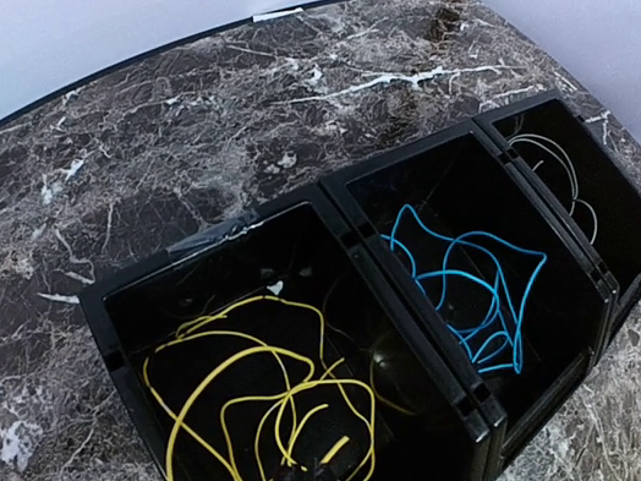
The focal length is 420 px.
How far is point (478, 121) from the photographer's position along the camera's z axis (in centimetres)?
24.7

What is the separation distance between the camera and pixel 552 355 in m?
0.250

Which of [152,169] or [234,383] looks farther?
[152,169]

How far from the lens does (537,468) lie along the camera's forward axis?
0.225m

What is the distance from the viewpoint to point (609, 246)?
300mm

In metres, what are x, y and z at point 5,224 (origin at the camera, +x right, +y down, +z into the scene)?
(-0.218, -0.014, 0.234)

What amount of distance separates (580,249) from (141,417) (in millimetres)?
241

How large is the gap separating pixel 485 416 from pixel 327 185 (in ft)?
0.416

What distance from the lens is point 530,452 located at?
0.756 ft

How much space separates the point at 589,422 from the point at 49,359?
0.367 meters

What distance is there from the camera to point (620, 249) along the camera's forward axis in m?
0.291

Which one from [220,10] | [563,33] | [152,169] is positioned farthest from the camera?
[563,33]

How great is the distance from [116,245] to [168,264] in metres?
0.106

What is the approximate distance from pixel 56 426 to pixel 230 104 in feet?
0.864

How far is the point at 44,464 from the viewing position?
0.173 m

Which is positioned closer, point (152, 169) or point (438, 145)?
point (438, 145)

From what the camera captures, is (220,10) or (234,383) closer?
(234,383)

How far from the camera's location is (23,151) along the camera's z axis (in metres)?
0.265

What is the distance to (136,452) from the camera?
7.50 inches

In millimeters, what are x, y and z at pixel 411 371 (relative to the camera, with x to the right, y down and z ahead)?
(41, 57, 176)

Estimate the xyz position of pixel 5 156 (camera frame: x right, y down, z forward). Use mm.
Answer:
(-245, -70, 260)

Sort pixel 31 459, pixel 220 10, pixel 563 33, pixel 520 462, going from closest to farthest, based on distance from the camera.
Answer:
1. pixel 31 459
2. pixel 520 462
3. pixel 220 10
4. pixel 563 33

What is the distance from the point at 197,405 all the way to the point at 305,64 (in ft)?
0.984
